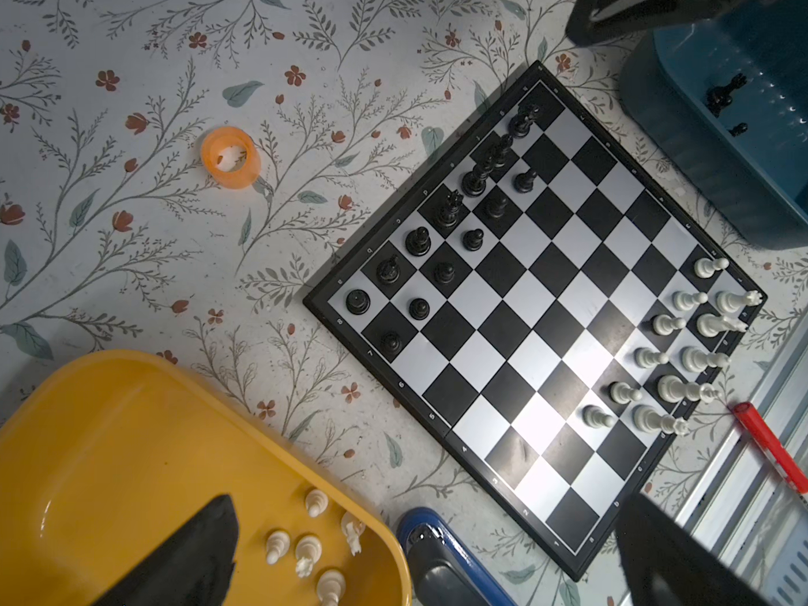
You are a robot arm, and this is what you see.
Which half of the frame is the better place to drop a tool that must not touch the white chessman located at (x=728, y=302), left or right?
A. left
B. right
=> A.
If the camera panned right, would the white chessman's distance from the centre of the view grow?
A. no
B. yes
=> A.
